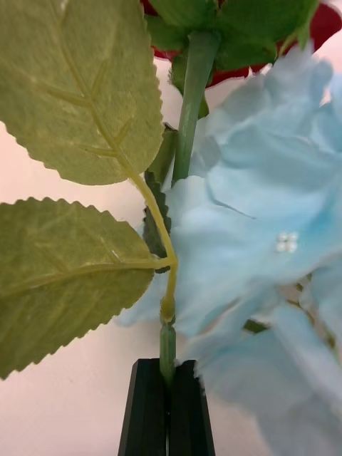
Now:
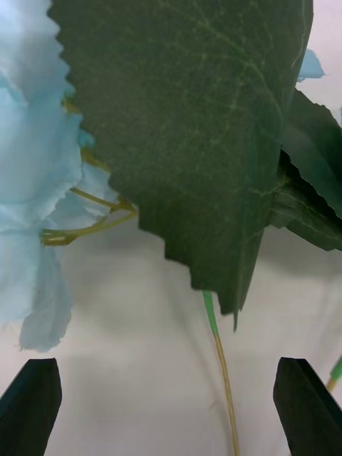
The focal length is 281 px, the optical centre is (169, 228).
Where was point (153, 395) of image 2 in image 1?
out of view
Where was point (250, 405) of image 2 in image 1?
out of view
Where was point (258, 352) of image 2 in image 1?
out of view
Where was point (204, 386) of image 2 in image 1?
out of view
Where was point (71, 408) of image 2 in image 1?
out of view
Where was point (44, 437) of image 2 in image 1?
on the gripper
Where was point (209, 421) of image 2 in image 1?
out of view
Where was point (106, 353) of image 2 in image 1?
[220, 430]
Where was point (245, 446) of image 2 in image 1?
out of view
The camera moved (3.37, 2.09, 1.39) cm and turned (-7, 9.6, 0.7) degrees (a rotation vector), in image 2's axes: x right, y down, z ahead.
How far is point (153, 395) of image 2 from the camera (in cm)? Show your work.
In image 1: out of view, so can't triangulate
Estimated depth ≈ 14.6 cm
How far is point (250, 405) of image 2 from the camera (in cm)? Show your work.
In image 1: out of view, so can't triangulate
Estimated depth ≈ 15.9 cm
